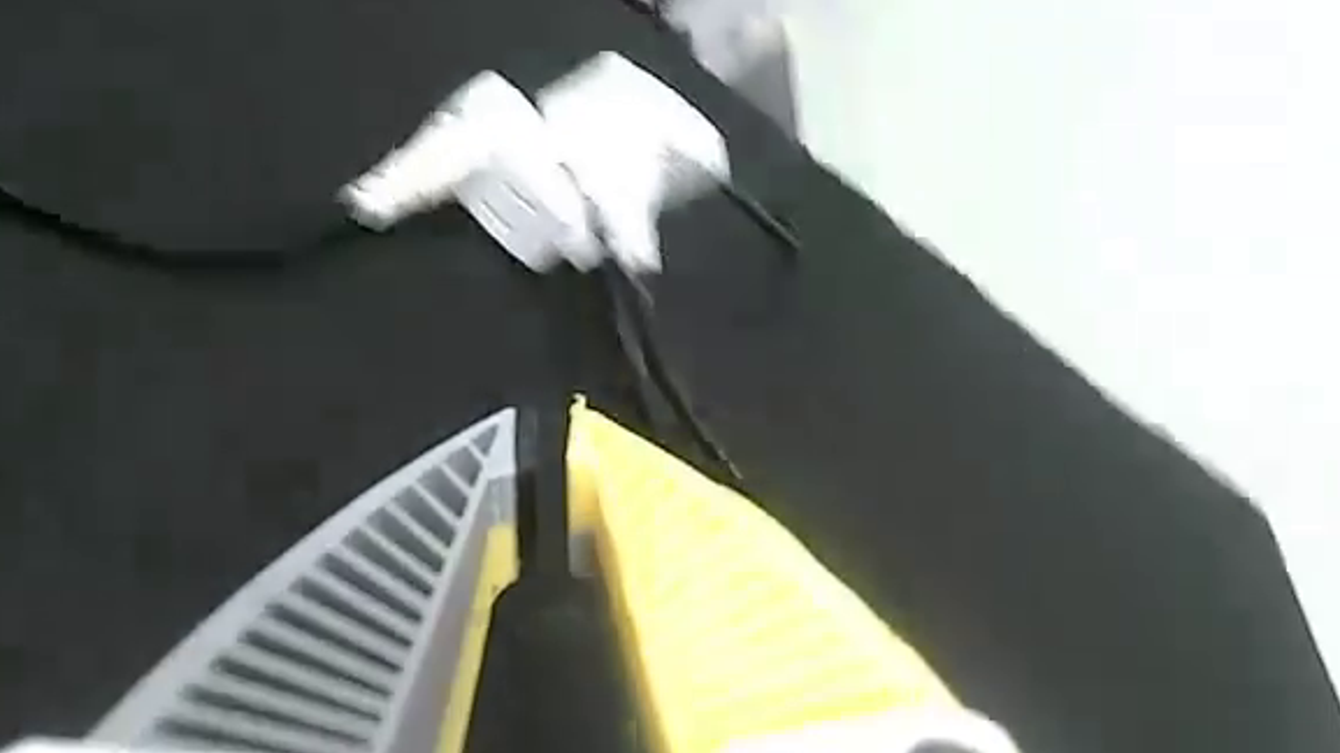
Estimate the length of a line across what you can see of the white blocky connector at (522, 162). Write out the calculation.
Physical size ≈ 10.3 cm
Endpoints: (384, 162), (728, 162)
Size in pixels = 728 − 384 = 344 px
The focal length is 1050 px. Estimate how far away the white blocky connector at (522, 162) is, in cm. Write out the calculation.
Distance = focal length × physical size / size in pixels = 1050 × 10.3 / 344 = 31.4 cm
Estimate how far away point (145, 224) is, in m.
0.239
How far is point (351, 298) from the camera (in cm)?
26.8
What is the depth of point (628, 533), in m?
0.113
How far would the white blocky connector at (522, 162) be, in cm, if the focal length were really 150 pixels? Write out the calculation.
Distance = focal length × physical size / size in pixels = 150 × 10.3 / 344 = 4.5 cm
